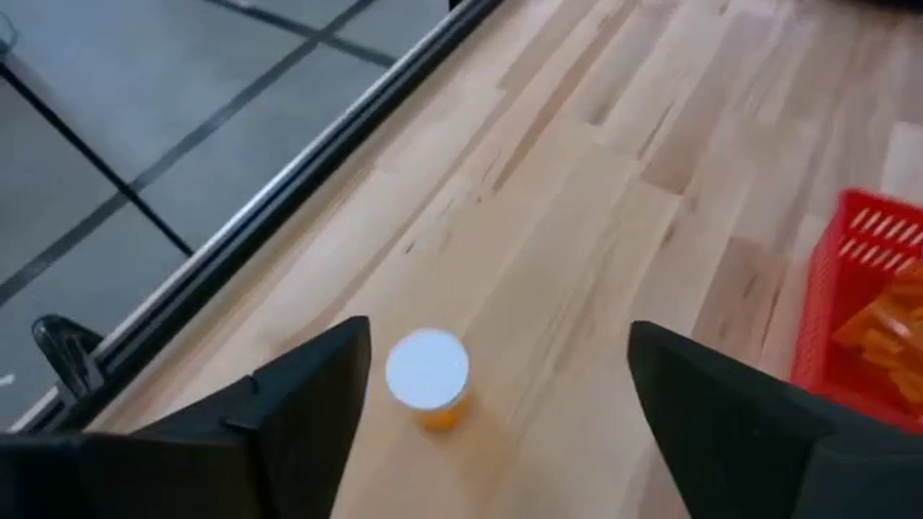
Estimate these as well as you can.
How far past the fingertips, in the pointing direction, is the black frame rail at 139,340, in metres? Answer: Roughly 0.20 m.
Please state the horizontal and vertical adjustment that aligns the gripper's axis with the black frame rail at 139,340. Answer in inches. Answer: It's 10 in to the left and 4 in down in the gripper's frame.
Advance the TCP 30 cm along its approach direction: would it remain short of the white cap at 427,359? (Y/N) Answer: N
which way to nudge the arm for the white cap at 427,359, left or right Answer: I'd say left.
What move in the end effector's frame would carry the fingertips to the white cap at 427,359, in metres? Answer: Measured from the fingertips in the gripper's frame, the white cap at 427,359 lies 0.03 m to the left, 0.08 m down and 0.12 m forward.
